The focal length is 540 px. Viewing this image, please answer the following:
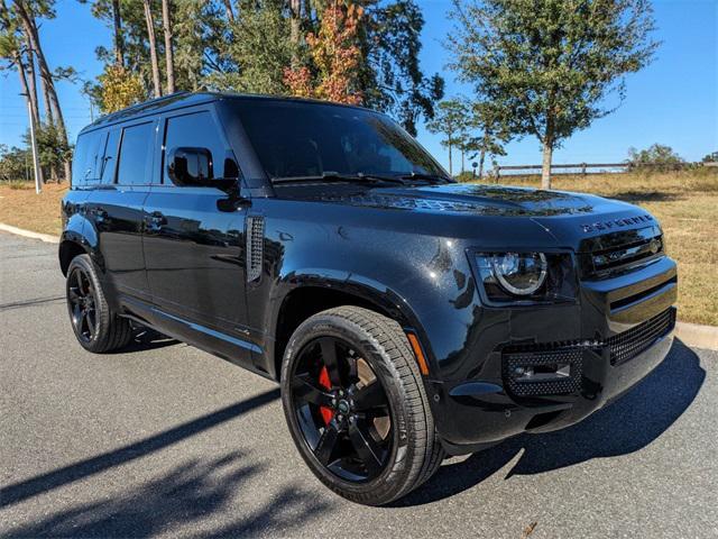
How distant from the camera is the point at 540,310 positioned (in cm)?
201

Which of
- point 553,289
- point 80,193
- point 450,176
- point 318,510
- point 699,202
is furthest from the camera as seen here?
point 699,202

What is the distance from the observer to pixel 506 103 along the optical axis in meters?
15.7

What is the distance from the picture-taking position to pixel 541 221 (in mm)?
2129

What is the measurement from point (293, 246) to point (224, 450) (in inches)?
49.4

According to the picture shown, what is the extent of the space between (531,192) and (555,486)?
155 cm

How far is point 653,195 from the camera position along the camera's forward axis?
66.6 feet

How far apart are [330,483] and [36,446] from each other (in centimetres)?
180

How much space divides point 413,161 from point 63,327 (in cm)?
418

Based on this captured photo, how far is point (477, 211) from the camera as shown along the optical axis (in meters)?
2.25

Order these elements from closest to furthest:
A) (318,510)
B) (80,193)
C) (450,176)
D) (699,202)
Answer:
(318,510) → (450,176) → (80,193) → (699,202)

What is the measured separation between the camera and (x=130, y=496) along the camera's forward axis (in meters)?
2.54

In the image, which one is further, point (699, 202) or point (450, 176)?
point (699, 202)

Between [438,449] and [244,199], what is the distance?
5.27 feet

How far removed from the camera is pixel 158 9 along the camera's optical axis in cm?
3250

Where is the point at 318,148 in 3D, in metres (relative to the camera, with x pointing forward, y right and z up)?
(3.33, -0.25, 0.74)

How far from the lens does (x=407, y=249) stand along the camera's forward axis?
2.14 metres

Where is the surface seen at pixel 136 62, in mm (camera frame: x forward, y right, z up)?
(37062, -15324, 14243)

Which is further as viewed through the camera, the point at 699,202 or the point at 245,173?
the point at 699,202

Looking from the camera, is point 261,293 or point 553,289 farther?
point 261,293

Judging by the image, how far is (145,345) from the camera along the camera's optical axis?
492 cm

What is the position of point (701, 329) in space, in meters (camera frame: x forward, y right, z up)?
(4.46, 2.84, -0.50)

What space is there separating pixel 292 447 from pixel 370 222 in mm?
1437
